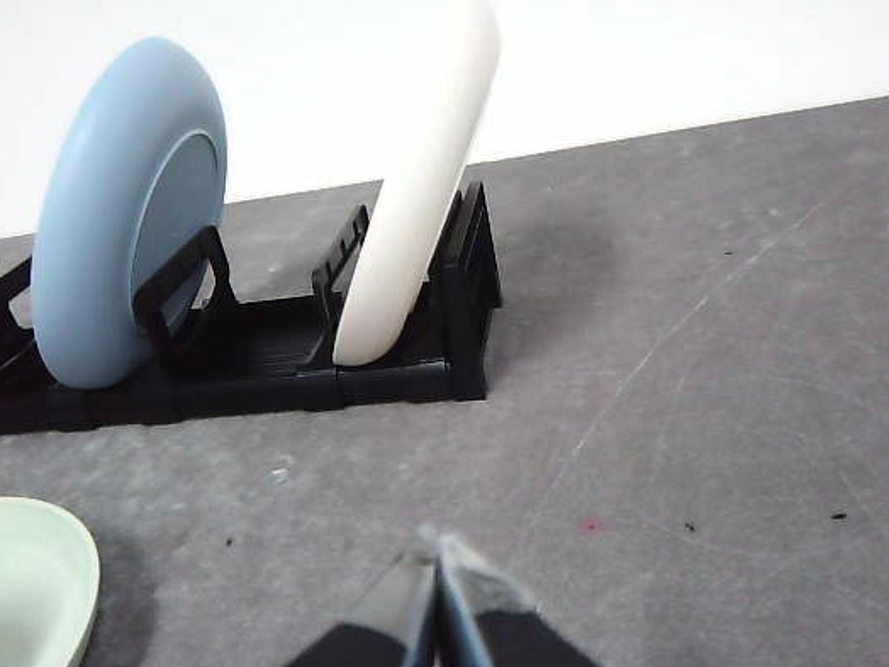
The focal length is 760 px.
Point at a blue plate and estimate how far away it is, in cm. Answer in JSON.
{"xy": [123, 238], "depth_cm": 36.6}
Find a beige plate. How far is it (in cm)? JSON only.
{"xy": [418, 189], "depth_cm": 31.3}
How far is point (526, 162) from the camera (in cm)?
71.7
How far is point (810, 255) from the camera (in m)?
0.456
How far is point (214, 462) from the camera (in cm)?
39.6
